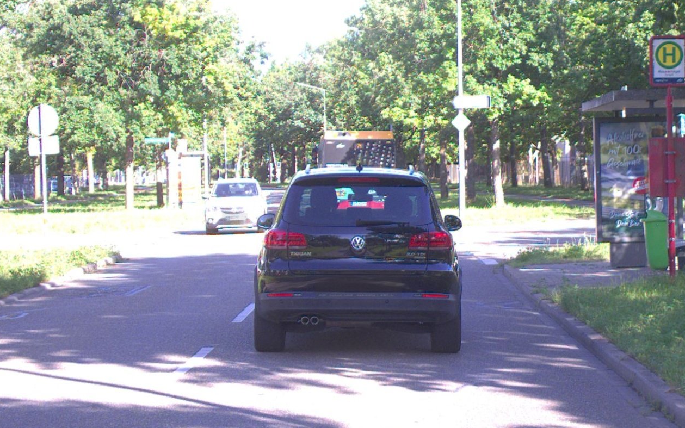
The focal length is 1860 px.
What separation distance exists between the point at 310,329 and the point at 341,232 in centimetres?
109

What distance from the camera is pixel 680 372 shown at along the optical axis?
13347 millimetres

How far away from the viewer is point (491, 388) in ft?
45.5

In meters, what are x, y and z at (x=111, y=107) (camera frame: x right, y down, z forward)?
(-8.00, -3.65, 65.06)

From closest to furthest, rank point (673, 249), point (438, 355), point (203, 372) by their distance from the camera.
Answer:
point (203, 372), point (438, 355), point (673, 249)

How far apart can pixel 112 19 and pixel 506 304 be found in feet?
144

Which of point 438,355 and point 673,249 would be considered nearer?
point 438,355

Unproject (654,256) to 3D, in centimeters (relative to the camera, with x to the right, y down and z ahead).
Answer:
(470, 64, 2790)

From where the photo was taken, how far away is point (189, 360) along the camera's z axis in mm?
16009

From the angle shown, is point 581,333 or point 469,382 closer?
point 469,382

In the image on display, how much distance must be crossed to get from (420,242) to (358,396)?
2.47m

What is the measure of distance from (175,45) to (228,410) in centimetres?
5424

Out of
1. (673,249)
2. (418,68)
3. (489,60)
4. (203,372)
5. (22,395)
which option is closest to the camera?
(22,395)

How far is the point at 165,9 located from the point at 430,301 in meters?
51.1

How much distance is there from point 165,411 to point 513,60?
47806 millimetres

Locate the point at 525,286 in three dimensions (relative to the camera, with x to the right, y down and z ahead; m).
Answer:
(2.60, 1.03, 26.42)

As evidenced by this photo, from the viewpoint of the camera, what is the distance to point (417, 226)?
15471 mm

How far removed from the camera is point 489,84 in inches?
2351

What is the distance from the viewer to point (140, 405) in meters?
12.8

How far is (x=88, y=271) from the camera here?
103ft

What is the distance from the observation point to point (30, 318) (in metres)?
21.9

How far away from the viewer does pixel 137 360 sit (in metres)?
16.2

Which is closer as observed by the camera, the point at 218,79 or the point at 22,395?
the point at 22,395
